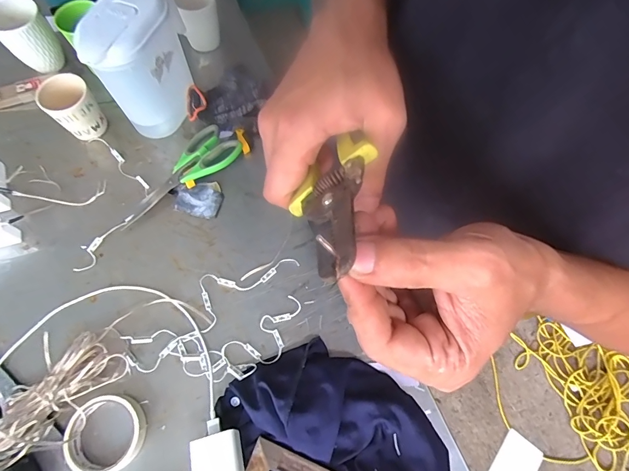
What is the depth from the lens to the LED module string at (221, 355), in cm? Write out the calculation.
Edge pixels: (120, 338), (301, 302)
Actual size across the view ≈ 25.5 cm
Size in pixels = √((301 − 120)² + (338 − 302)²) = 185 px
Focal length ≈ 370 px
Depth = focal length × actual size / size in pixels = 370 × 25.5 / 185 = 51.0 cm
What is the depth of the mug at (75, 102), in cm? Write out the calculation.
Edge pixels: (44, 80), (106, 130)
Actual size across the view ≈ 12.8 cm
Size in pixels = √((106 − 44)² + (130 − 80)²) = 80 px
Depth = focal length × actual size / size in pixels = 370 × 12.8 / 80 = 59.2 cm
